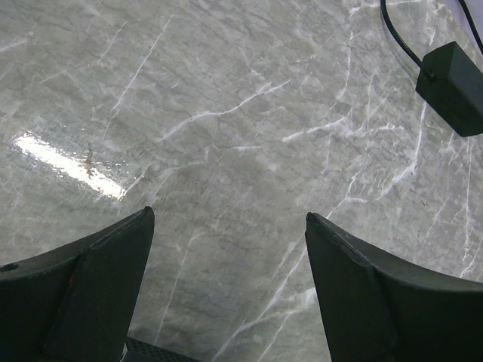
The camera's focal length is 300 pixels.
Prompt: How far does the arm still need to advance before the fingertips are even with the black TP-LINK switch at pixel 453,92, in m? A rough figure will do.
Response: 0.21 metres

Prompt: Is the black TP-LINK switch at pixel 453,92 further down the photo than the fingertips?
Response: no

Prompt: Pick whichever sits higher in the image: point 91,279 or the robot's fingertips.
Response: the robot's fingertips

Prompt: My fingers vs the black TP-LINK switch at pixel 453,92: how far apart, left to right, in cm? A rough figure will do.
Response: right: 24 centimetres

